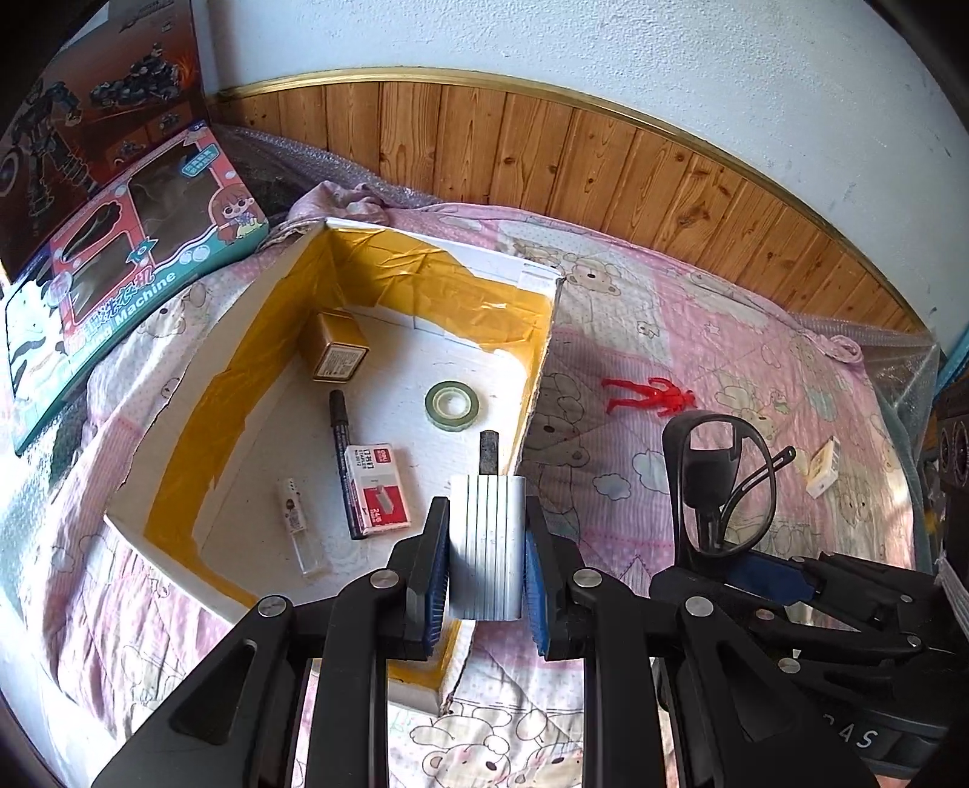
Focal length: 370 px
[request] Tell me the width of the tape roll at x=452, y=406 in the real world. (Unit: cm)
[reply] 4.9 centimetres.
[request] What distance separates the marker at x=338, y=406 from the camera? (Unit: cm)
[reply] 31.4 centimetres.
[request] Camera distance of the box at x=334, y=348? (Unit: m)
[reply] 0.298 metres.
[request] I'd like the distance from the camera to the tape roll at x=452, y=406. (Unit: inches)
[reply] 13.4 inches.
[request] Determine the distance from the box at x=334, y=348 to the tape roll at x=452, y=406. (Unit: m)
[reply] 0.119 metres.
